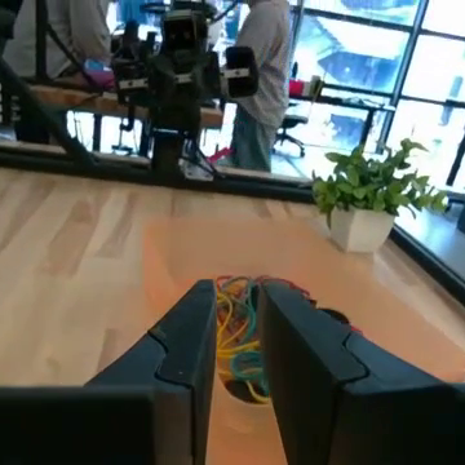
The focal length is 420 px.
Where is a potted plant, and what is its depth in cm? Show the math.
Location: (368, 187)
Edge pixels: (326, 214), (414, 172)
Size in pixels = sqrt((414 - 326)**2 + (214 - 172)**2) = 98 px
Physical size ~ 12.3 cm
Depth = focal length * physical size / size in pixels = 420 * 12.3 / 98 = 52.7 cm
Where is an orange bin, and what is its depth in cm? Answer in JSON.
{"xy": [199, 247], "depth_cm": 45.9}
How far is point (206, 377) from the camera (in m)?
0.068
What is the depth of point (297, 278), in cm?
49.7
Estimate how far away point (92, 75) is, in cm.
196.6
